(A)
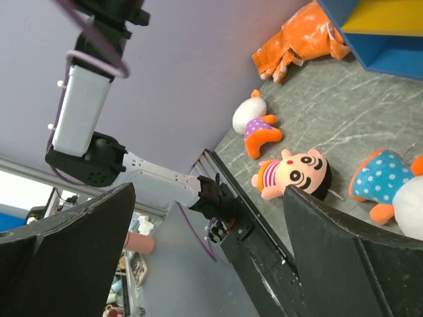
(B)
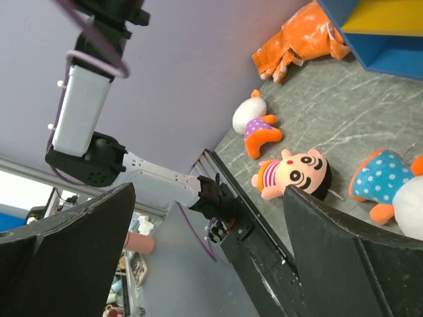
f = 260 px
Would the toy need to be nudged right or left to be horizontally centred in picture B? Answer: left
